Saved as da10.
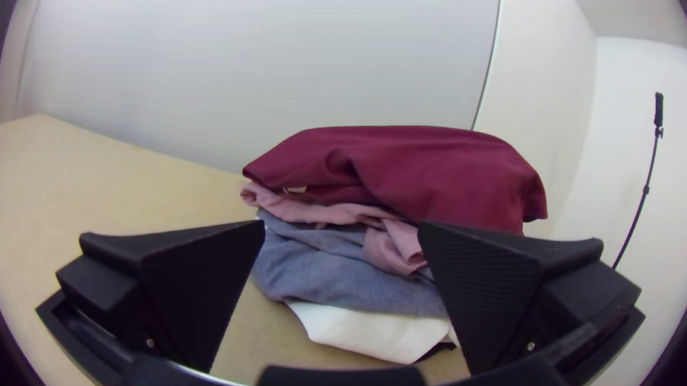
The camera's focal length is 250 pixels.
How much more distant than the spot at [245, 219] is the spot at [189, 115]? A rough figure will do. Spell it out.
thirteen centimetres
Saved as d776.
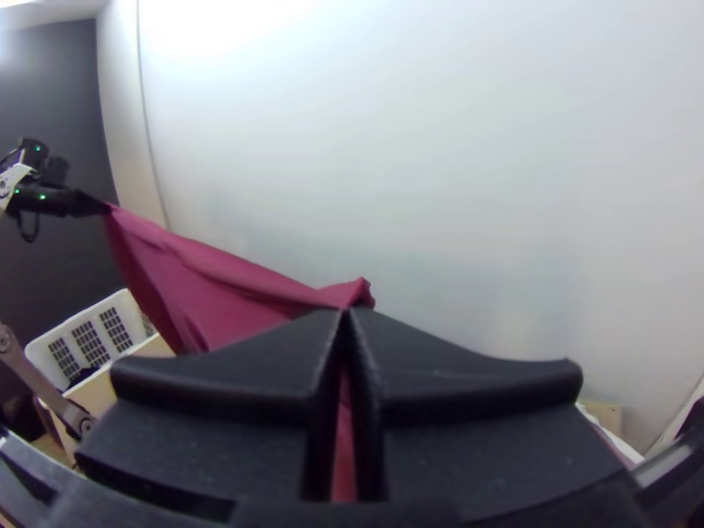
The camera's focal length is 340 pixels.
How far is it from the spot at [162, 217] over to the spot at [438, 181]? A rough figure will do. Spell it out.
one hundred thirteen centimetres
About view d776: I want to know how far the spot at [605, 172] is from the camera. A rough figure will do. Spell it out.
forty-five centimetres
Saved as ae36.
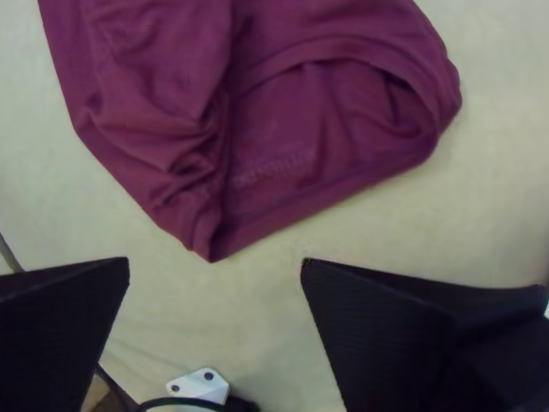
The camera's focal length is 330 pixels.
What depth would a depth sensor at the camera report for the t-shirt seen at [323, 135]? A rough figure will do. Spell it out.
nineteen centimetres
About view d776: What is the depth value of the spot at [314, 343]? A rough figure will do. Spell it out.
six centimetres
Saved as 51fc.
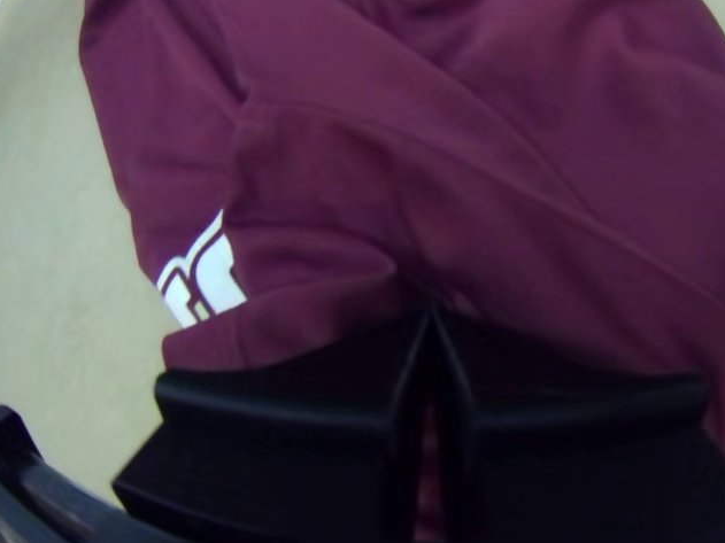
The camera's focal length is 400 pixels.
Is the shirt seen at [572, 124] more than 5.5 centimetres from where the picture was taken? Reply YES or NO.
YES
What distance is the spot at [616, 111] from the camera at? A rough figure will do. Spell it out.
nine centimetres
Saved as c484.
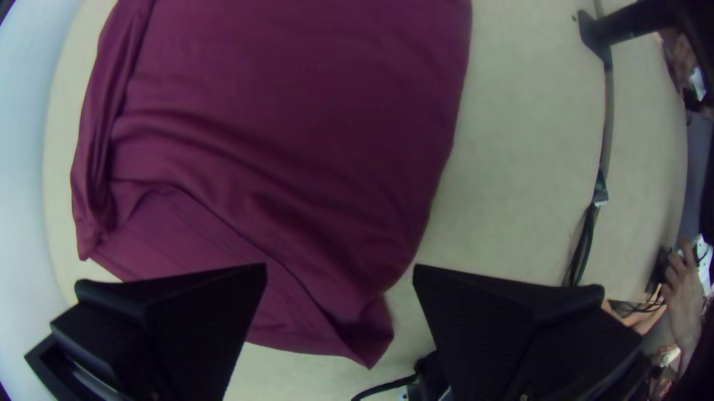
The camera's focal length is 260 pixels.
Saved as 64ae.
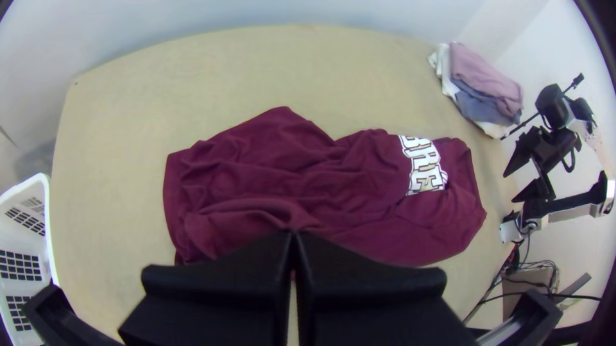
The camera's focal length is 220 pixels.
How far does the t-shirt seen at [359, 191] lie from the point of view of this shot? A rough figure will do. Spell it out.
twenty-eight centimetres
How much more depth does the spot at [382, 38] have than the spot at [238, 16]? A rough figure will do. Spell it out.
twelve centimetres
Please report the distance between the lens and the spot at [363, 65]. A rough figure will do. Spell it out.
forty-four centimetres
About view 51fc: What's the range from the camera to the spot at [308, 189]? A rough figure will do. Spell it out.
eleven centimetres
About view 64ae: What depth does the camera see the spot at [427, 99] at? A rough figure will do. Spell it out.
forty-six centimetres
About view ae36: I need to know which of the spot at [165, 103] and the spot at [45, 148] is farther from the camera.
the spot at [45, 148]
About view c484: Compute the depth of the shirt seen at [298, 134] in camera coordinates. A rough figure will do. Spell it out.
sixteen centimetres
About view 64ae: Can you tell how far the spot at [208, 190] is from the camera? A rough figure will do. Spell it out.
twenty-six centimetres
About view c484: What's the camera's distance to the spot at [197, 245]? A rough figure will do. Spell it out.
nineteen centimetres
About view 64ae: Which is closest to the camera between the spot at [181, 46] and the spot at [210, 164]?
the spot at [210, 164]
